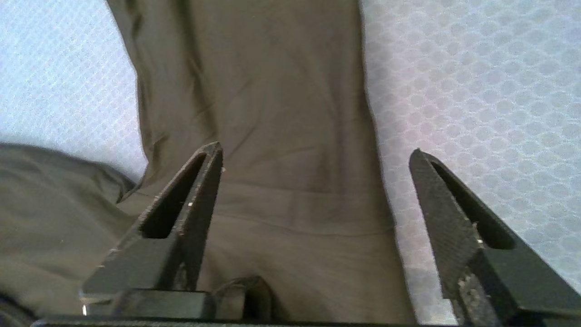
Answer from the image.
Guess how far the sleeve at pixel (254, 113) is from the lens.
~18 centimetres
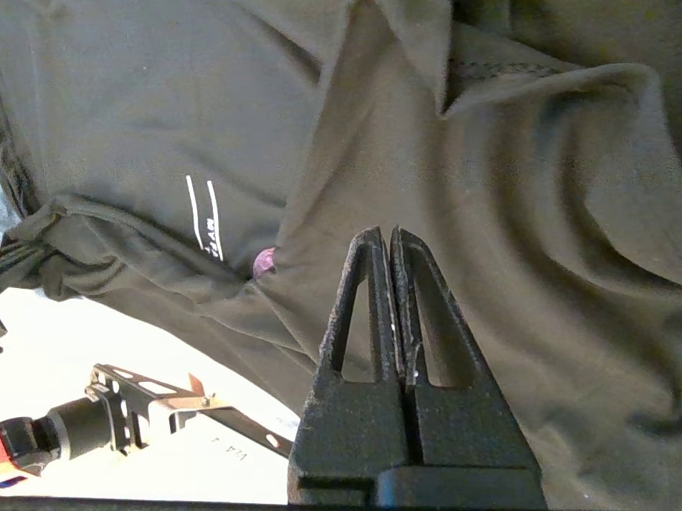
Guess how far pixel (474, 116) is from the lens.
~14 centimetres
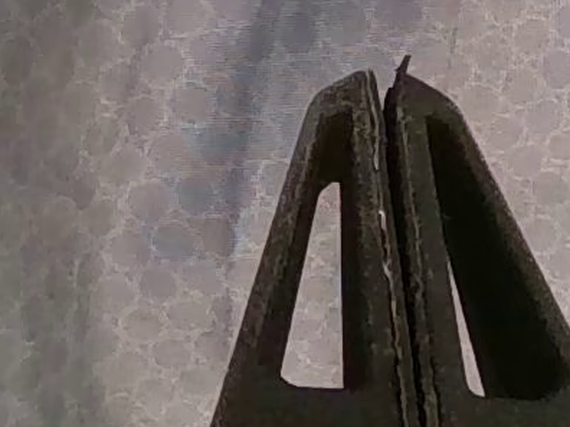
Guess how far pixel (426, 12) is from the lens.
~15 centimetres
